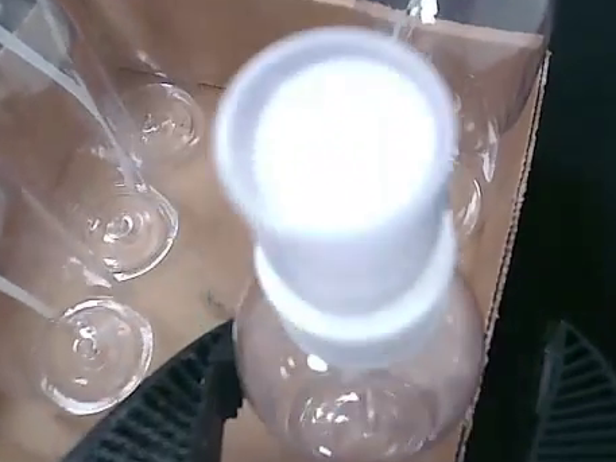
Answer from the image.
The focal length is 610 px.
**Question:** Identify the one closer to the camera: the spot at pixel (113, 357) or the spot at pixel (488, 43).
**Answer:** The spot at pixel (488, 43).

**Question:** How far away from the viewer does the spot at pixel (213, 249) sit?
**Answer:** 20.2cm.

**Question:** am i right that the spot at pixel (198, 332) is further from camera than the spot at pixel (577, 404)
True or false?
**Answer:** True.

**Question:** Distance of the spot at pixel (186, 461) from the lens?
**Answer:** 9.3cm.

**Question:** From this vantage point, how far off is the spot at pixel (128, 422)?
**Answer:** 10.0cm.

